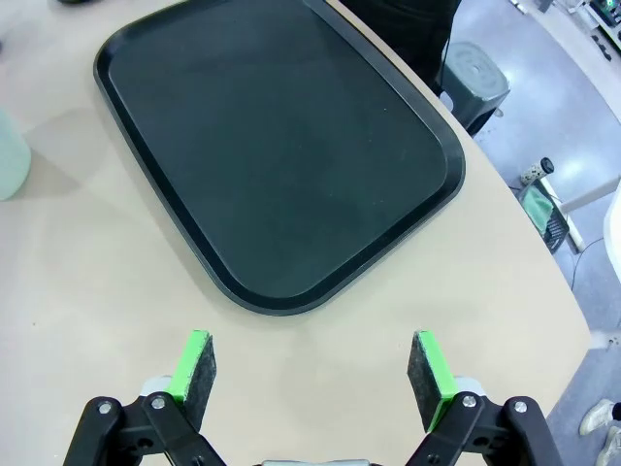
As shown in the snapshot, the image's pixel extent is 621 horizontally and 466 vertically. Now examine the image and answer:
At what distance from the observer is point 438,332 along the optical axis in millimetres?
278

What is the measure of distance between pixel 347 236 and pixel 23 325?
0.287 meters

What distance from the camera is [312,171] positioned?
29.2 cm

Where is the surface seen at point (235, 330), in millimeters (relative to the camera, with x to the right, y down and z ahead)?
(-57, 66, 249)

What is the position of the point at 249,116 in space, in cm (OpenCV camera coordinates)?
(-5.5, -11.1, 29.4)

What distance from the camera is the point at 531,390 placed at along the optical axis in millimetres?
280

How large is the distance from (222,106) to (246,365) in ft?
0.724

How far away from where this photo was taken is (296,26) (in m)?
0.333

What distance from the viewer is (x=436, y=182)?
1.027 feet

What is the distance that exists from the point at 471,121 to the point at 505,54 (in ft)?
3.528

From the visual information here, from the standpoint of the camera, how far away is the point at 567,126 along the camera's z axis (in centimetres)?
164.2

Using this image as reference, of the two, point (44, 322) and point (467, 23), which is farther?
point (467, 23)

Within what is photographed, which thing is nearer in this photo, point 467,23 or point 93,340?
point 93,340

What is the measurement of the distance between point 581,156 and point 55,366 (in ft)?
7.780

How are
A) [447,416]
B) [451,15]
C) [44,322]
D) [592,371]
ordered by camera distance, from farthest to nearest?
[592,371] → [451,15] → [44,322] → [447,416]

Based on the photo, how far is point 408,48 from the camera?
1.495 ft

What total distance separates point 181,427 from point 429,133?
0.332m

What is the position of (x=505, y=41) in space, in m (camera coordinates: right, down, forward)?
(1.232, -1.275, 1.728)

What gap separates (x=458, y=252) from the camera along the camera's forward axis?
0.301 meters

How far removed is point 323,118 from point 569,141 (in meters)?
2.047

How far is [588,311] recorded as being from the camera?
1.355 metres

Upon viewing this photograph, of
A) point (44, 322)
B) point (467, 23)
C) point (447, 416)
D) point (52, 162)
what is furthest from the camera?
point (467, 23)

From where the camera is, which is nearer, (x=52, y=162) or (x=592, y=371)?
(x=52, y=162)
